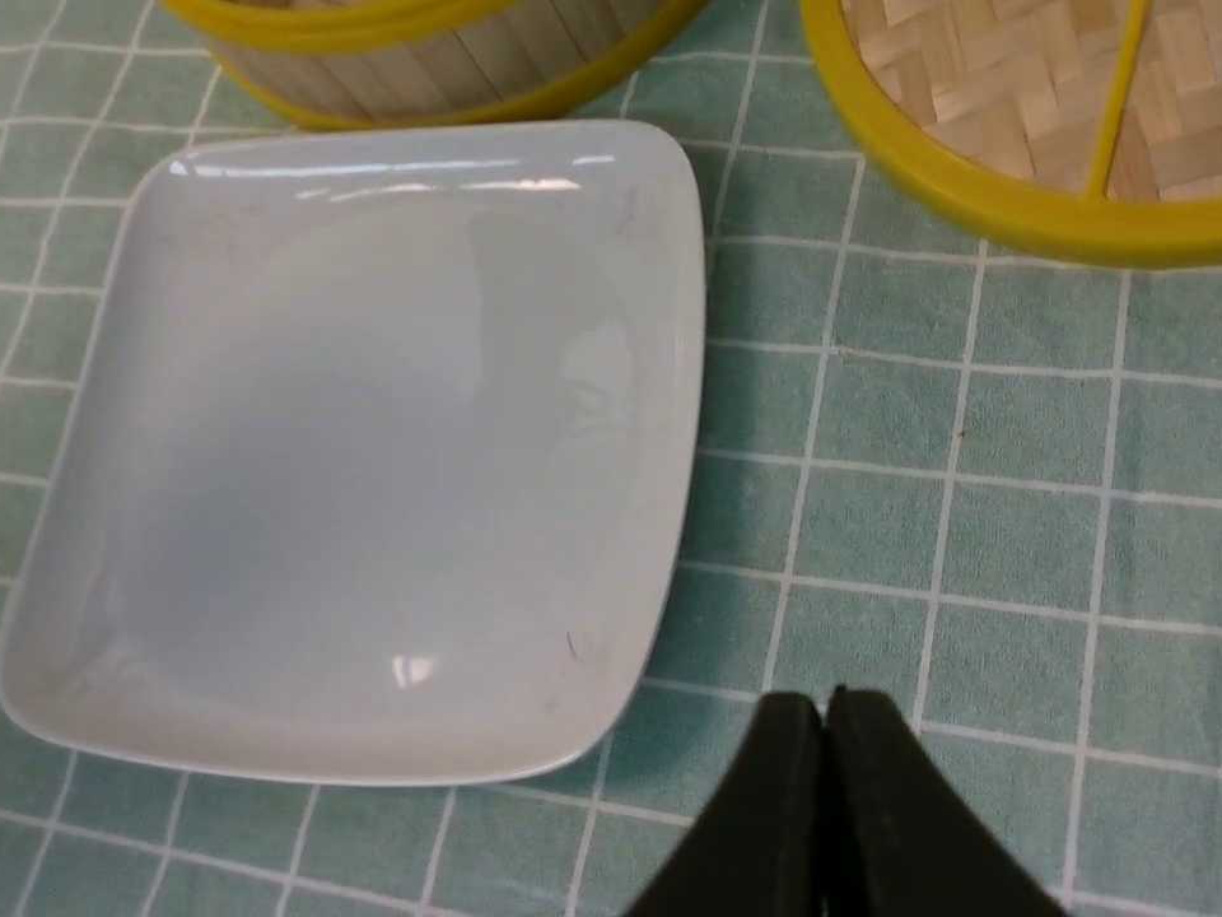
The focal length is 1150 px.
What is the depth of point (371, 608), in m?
0.40
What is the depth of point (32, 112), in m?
0.51
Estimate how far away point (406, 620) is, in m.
0.39
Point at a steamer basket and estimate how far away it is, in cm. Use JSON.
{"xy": [354, 65], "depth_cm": 41.5}
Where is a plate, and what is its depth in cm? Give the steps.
Location: (348, 571)
Endpoints: (317, 781), (395, 132)
Size in pixels = sqrt((395 - 317)^2 + (781 - 132)^2) = 654 px
Physical size: about 23.7 cm
Distance from the camera = focal length * physical size / size in pixels = 1150 * 23.7 / 654 = 41.7 cm
